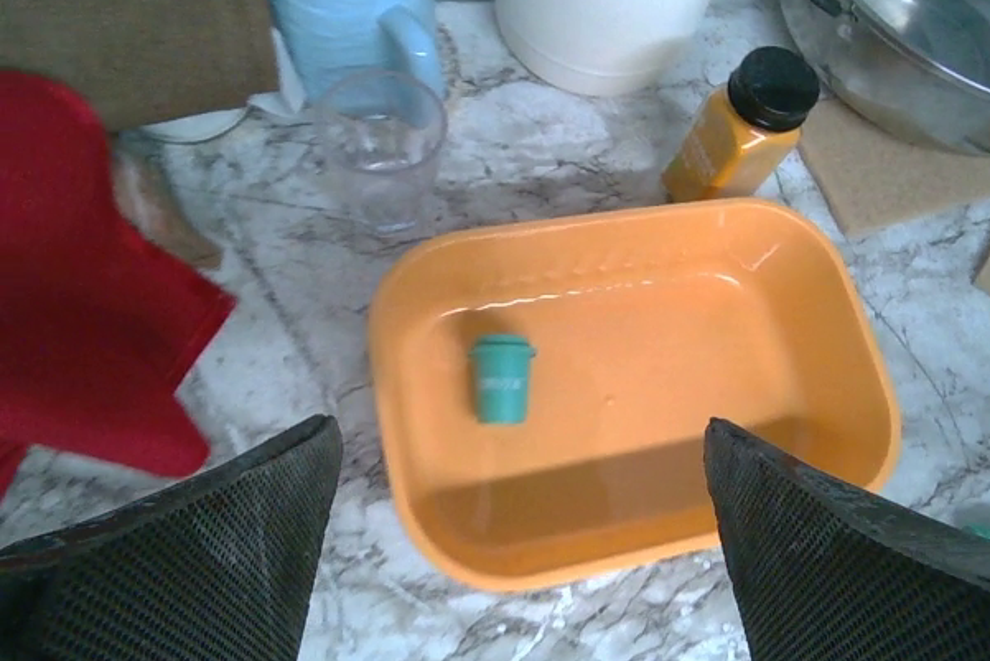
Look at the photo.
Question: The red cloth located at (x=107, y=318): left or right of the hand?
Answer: Left.

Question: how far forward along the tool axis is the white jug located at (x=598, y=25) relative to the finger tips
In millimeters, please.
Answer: 296 millimeters.

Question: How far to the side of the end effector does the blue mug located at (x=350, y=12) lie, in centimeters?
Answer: Left: 8.1 centimeters.

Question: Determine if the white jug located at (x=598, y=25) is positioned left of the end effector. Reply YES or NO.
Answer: NO.

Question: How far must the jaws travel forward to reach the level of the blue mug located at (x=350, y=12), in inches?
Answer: 9.9 inches.

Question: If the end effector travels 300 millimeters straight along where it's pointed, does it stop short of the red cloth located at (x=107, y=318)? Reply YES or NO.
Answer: NO.

